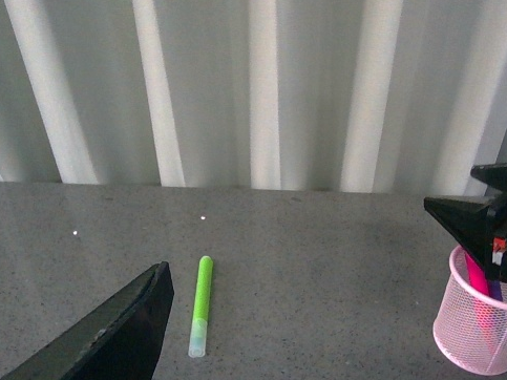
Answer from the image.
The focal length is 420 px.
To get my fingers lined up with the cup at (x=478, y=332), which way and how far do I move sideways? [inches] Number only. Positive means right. 5.9
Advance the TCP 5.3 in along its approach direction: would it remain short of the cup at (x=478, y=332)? Yes
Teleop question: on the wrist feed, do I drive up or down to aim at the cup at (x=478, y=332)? down
